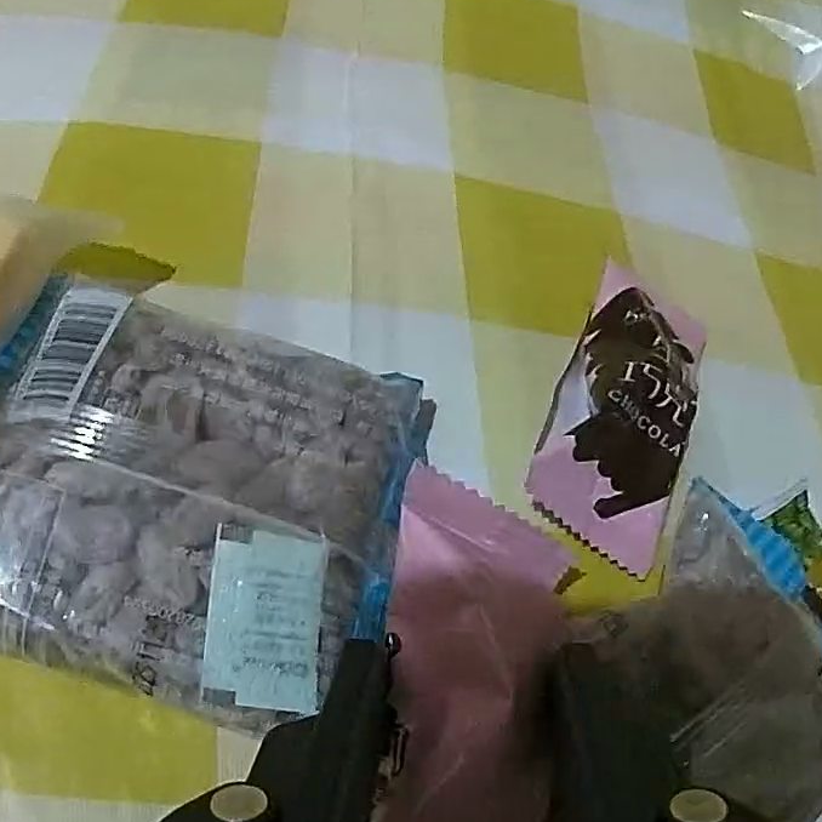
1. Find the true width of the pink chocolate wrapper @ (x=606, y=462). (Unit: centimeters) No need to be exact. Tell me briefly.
Best guess: 3 centimeters.
